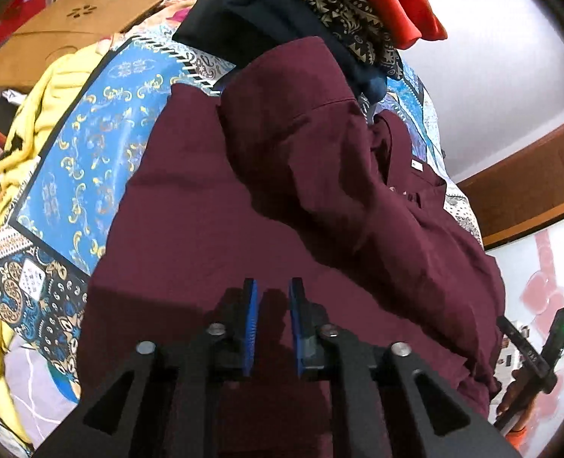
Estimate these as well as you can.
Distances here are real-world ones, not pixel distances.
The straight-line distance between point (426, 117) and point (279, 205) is 76 cm.
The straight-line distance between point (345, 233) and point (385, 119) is 17 cm.
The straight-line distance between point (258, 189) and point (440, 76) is 175 cm.
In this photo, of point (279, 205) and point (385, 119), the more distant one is point (385, 119).
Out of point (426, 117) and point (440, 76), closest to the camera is point (426, 117).
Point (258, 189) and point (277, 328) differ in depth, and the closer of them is point (277, 328).
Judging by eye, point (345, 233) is 15 cm from the camera.
